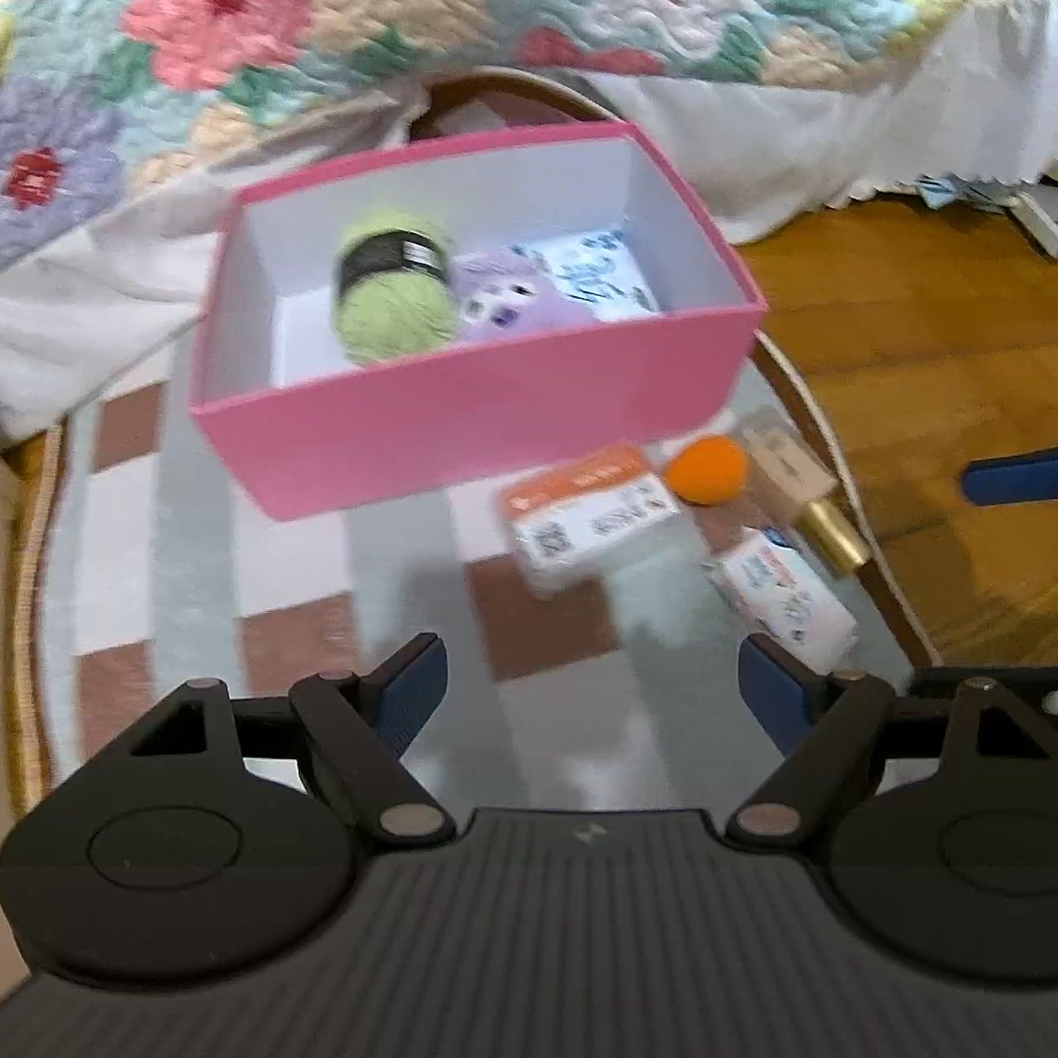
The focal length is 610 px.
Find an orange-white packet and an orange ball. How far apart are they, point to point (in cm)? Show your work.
Orange-white packet: pixel (589, 513), depth: about 30.5 cm
Orange ball: pixel (707, 470), depth: about 32.4 cm
Gap across the image: about 6.8 cm
Depth gap = 32.4 - 30.5 = 1.9 cm
Total distance = sqrt(gap across the image^2 + depth gap^2) = sqrt(6.8^2 + 1.9^2) = 7.1 cm
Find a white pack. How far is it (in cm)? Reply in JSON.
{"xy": [784, 599], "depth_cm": 30.1}
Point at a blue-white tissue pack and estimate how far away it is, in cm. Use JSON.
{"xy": [597, 273], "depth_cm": 40.9}
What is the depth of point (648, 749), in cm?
28.0
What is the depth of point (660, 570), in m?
0.328
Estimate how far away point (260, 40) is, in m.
0.279
